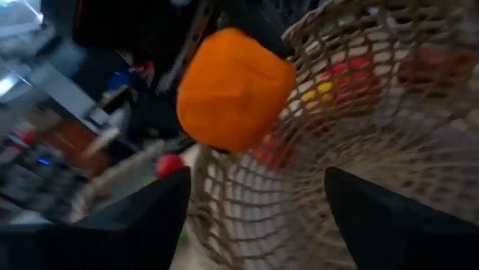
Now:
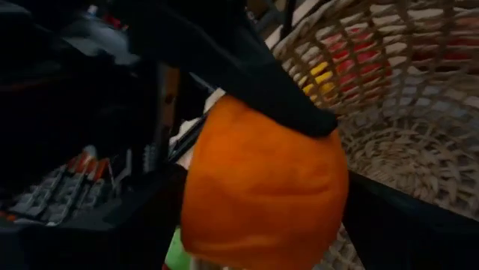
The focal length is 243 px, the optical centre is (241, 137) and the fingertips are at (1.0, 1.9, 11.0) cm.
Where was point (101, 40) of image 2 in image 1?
out of view
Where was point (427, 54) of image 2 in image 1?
[405, 65]
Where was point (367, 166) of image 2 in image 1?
[349, 162]
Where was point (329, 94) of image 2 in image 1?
[328, 102]
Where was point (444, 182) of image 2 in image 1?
[411, 174]
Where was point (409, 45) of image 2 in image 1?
[391, 56]
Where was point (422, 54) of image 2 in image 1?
[401, 65]
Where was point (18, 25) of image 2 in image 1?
out of view
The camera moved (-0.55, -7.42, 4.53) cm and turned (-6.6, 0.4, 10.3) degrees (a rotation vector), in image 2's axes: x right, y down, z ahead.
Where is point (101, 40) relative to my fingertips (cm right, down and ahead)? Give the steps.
In image 1: out of view, so can't triangulate
Depth by eye ≈ 11.9 cm
Right of the camera = (x - centre x) × depth / focal length = (101 - 241) × 11.9 / 243 = -6.9 cm
Down from the camera = (y - centre y) × depth / focal length = (40 - 137) × 11.9 / 243 = -4.8 cm
Offset = (right, down, depth) - fingertips = (-6.9, -4.8, 11.9) - (1.0, 1.9, 11.0) = (-7.9, -6.7, 0.9) cm
Would the fingertips close on that exact spot? no
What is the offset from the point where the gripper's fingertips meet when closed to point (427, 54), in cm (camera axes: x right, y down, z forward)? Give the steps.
In image 1: (405, 65)
Lens distortion: small
Without the rotation = (405, 65) rotated by (6.6, -0.4, -10.3) degrees = (392, 4)
Disparity in y = 4 - 54 = -50 px
Pixels from centre = 4 - 137 = -133 px
Depth = (focal length × move down - pixels from centre × move ahead) / disparity = (243 × (-7.42) - (-133) × 4.53) / (-50) = (-1803.06 - (-602.49)) / (-50) = -1200.57 / (-50) = 24.0 cm
Right of the camera ≈ 18.7 cm
Down from the camera ≈ -8.3 cm
Offset = (right, down, depth) - fingertips = (18.7, -8.3, 24.0) - (1.0, 1.9, 11.0) = (17.7, -10.2, 13.0) cm
Would the fingertips close on that exact spot? no
